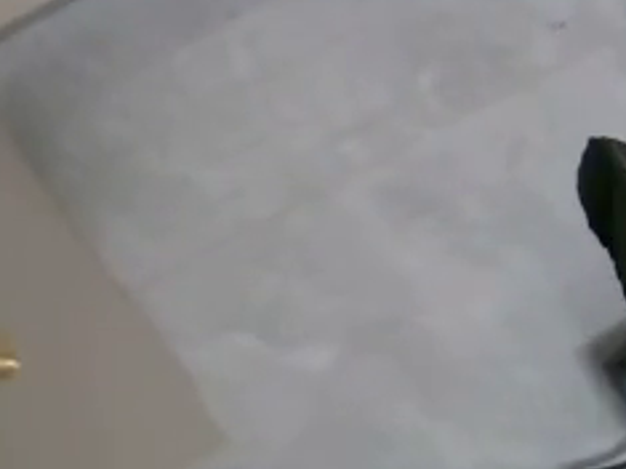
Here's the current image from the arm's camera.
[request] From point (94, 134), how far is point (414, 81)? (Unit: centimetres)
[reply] Straight-line distance, point (94, 134) to point (414, 81): 28.4 cm.
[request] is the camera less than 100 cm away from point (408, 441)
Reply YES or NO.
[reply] YES
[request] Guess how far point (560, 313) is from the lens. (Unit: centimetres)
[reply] The depth of point (560, 313) is 70.6 cm.
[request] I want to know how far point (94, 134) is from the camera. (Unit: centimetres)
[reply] By my estimate, point (94, 134) is 76.6 cm from the camera.
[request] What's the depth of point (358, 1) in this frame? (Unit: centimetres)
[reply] Point (358, 1) is at a depth of 77.0 cm.
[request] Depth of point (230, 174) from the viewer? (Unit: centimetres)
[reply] From the lens, point (230, 174) is about 75.2 cm away.
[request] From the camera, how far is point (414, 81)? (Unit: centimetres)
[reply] Point (414, 81) has a depth from the camera of 75.2 cm.
